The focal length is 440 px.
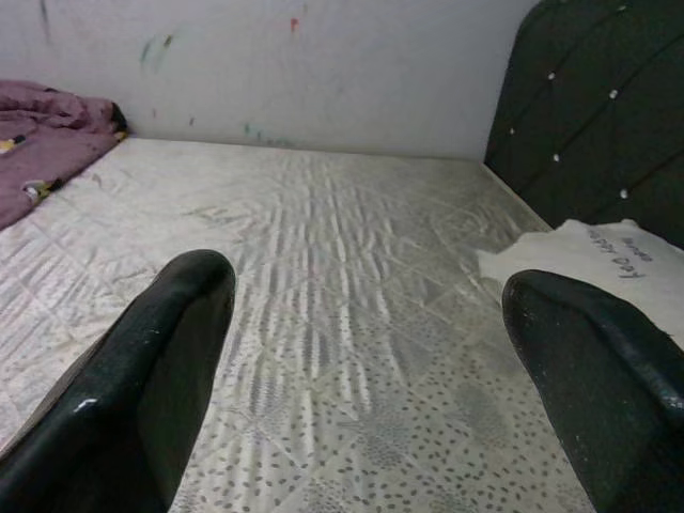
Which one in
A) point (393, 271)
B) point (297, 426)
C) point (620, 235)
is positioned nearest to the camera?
point (297, 426)

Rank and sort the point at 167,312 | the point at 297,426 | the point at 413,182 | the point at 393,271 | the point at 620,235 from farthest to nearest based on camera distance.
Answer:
1. the point at 413,182
2. the point at 393,271
3. the point at 620,235
4. the point at 297,426
5. the point at 167,312

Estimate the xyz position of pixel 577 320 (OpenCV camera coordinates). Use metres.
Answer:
(0.041, 0.011, 0.075)

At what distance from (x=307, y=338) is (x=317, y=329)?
0.091 ft

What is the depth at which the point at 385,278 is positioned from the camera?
0.866 m

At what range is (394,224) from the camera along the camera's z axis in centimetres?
107.2

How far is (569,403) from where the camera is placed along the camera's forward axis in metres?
0.079

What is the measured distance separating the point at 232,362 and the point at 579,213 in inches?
34.21

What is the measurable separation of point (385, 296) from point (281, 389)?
0.953ft

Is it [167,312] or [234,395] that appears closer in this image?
[167,312]

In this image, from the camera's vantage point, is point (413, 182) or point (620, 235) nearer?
point (620, 235)

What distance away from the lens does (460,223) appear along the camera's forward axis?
3.665 ft

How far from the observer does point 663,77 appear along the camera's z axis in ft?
2.691

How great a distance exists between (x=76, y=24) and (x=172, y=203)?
722 mm

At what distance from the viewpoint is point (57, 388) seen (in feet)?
0.201

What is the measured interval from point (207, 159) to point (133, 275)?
24.96 inches

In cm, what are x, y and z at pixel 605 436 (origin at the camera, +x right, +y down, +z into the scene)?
(4.2, 2.9, 6.9)

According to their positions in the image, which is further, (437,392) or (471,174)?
(471,174)

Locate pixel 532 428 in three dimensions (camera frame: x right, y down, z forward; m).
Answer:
(0.260, 0.237, 0.589)

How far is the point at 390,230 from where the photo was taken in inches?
41.22

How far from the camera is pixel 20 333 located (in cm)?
64.3

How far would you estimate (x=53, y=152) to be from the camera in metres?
1.188

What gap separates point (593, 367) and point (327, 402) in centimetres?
55.0
